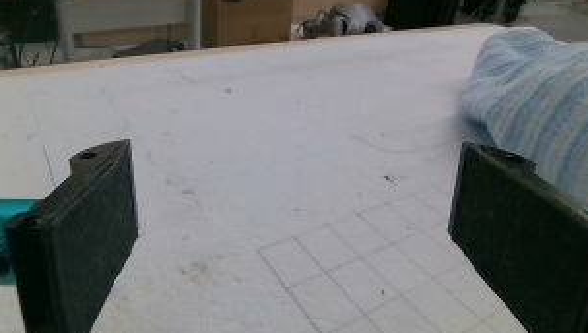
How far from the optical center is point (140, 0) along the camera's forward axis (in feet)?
5.887

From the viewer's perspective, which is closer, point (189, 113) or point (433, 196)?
point (433, 196)

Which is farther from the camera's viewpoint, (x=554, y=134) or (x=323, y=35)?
(x=323, y=35)

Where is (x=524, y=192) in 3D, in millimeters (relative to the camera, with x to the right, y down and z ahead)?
(42, 5, 81)

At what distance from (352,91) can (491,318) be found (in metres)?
0.231

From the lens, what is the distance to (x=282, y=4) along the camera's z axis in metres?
2.516

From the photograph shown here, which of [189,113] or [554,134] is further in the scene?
[189,113]

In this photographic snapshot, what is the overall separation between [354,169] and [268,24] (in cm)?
243.6

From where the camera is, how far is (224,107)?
1.031ft

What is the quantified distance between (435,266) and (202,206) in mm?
112

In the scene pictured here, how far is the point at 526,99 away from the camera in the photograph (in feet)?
0.837

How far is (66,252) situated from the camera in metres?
0.065

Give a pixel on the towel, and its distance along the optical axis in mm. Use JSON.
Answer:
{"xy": [569, 107], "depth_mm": 236}

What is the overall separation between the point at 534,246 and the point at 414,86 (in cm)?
33.7

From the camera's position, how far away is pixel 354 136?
0.974 feet

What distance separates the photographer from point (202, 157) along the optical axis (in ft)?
0.822

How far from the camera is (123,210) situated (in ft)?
0.289

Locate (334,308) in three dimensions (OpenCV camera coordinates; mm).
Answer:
(15, 55, 168)
